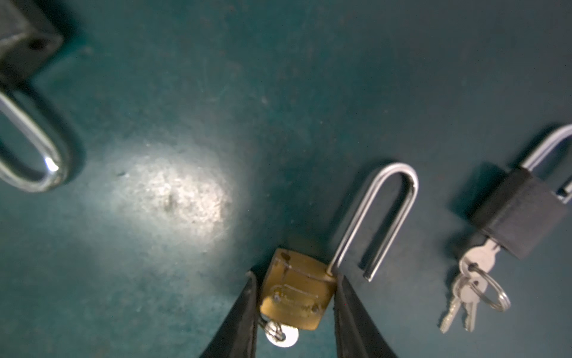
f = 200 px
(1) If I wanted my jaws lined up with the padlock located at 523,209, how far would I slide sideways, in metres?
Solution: Right: 0.098 metres.
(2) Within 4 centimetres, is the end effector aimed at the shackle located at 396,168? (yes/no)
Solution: No.
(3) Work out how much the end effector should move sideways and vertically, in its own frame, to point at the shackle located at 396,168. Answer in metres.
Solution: Right: 0.043 metres, up: 0.051 metres.
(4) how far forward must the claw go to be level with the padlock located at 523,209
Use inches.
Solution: 0.3 inches.
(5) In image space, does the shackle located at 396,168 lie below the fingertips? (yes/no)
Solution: No.
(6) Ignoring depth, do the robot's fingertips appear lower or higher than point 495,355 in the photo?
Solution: Higher.
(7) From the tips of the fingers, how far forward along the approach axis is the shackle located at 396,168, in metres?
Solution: 0.015 metres.
